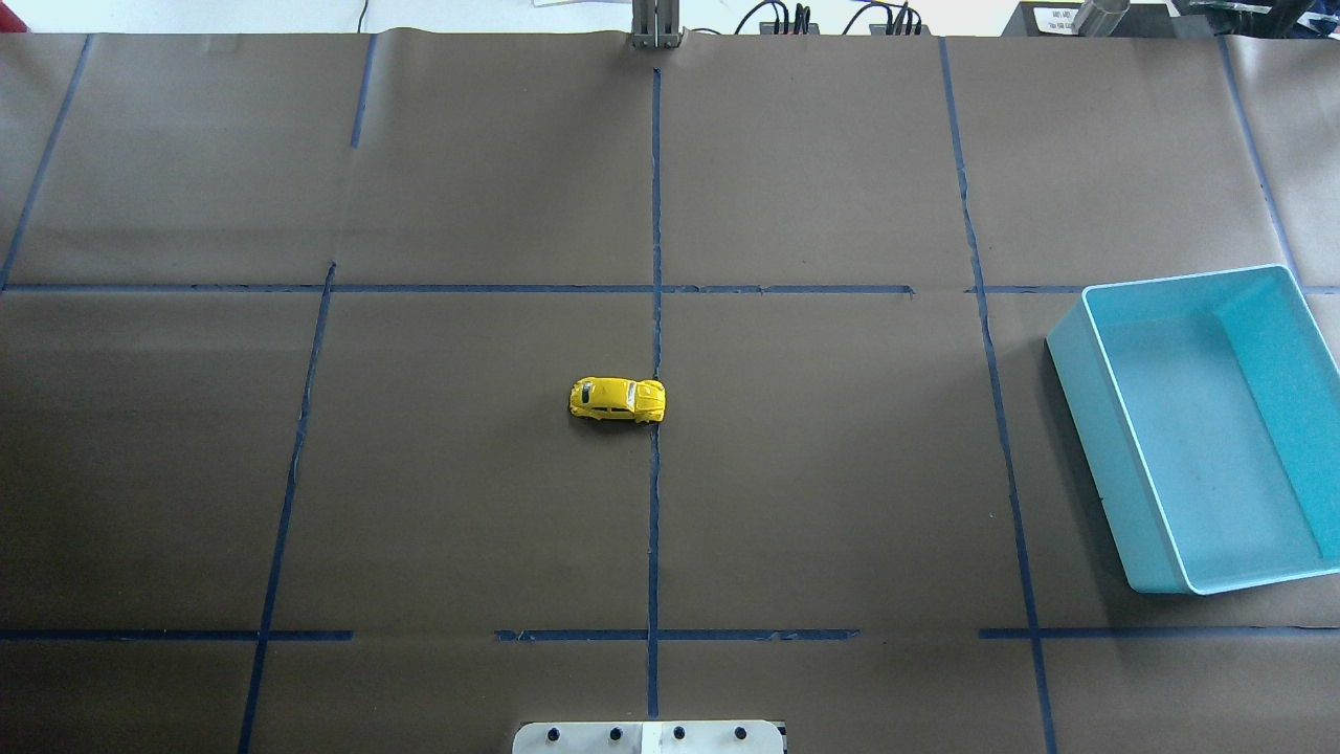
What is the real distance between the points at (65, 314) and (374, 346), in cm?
37.4
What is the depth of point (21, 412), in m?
0.827
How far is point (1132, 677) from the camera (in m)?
0.746
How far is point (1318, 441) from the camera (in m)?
0.792
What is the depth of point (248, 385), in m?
0.852
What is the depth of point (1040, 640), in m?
0.760
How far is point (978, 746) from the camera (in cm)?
72.2
